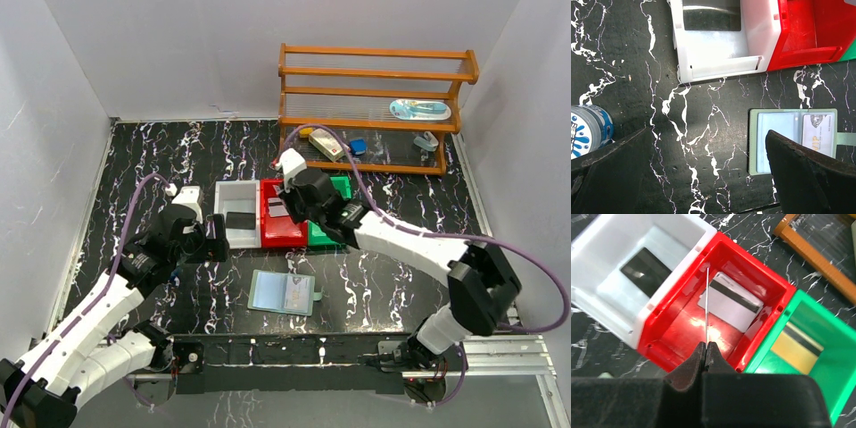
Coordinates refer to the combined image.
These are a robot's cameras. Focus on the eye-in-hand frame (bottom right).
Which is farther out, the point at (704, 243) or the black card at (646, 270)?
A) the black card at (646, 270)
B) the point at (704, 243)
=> A)
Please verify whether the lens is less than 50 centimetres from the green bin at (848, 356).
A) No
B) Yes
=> B)
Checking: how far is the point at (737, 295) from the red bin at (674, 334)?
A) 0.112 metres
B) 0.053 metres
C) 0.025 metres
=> A)
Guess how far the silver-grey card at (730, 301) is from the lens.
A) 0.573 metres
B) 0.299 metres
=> B)
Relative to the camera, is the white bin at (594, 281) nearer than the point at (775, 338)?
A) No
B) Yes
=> A)
